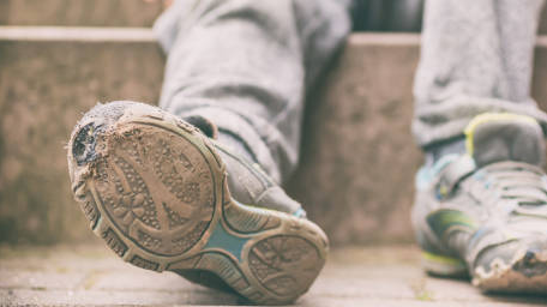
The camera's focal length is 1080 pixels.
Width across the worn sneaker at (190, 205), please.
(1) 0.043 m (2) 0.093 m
(2) 0.093 m
